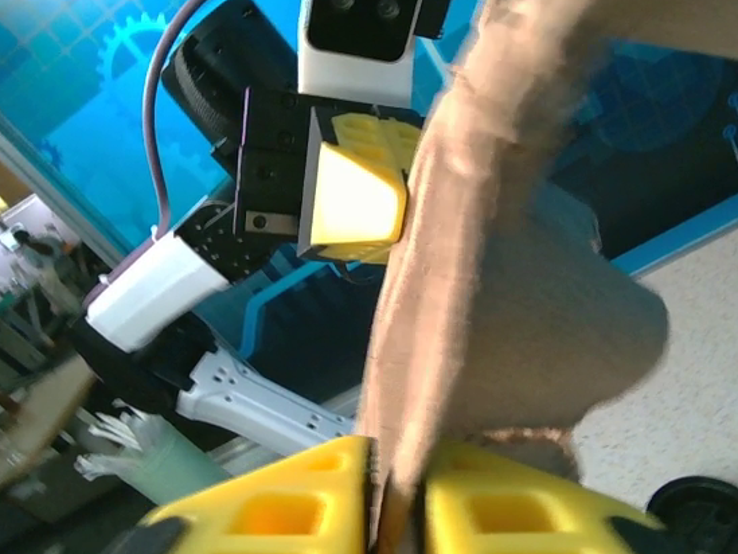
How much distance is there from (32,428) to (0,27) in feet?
5.391

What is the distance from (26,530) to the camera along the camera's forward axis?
2955mm

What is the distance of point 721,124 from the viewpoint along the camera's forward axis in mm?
690

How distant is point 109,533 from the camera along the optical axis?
2.562 meters

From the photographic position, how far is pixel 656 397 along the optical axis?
56.9 cm

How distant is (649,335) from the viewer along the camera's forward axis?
98 millimetres

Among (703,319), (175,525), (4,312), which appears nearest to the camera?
(175,525)

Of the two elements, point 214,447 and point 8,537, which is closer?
point 214,447

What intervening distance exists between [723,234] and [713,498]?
0.407 meters

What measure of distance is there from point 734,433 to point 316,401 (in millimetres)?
635

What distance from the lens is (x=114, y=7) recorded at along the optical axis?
619 mm

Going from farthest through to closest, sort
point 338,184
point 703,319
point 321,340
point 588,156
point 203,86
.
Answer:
1. point 321,340
2. point 588,156
3. point 703,319
4. point 203,86
5. point 338,184

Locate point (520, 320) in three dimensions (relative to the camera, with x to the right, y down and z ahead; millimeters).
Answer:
(26, 7, 88)

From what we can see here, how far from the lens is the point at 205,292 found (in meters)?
0.393

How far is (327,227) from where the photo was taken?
172mm

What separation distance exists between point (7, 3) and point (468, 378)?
770mm

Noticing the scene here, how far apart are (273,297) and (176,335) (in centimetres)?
33.9

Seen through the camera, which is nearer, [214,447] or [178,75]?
[178,75]

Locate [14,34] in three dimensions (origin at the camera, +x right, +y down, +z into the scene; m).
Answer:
(-0.429, -0.294, 0.637)

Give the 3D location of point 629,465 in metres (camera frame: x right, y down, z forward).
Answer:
(0.267, 0.193, 0.530)

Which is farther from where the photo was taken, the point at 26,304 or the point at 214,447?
the point at 26,304

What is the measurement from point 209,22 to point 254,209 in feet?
0.343

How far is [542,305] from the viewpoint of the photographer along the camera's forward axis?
8.9cm
